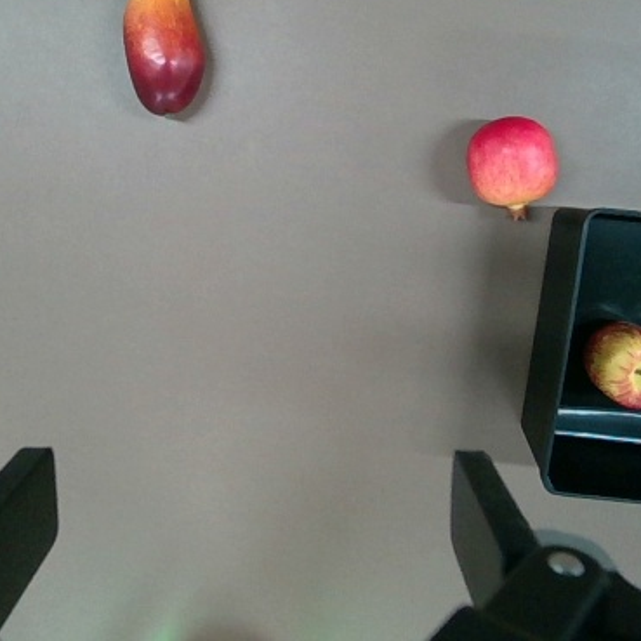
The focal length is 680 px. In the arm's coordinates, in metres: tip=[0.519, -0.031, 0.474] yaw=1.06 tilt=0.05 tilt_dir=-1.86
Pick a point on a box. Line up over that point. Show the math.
Box: at (567, 330)
Where the gripper would land: (311, 246)
Gap right in the image ≈ 0.208 m
Gap up in the image ≈ -0.059 m
Image right, in the arm's axes = (cos(yaw), sin(yaw)) = (cos(1.06), sin(1.06)) = (0.489, 0.872)
Image up, in the arm's axes = (-sin(yaw), cos(yaw)) = (-0.872, 0.489)
Move = gap right × image right + gap up × image up = 0.208 × (0.489, 0.872) + (-0.059) × (-0.872, 0.489) = (0.153, 0.153) m
Goal = tip + move = (0.519, -0.031) + (0.153, 0.153) = (0.672, 0.122) m
Distance to move = √(0.153² + 0.153²) = 0.216 m
Already lined up (within 0.02 m)? 0.216 ≥ 0.02, so no
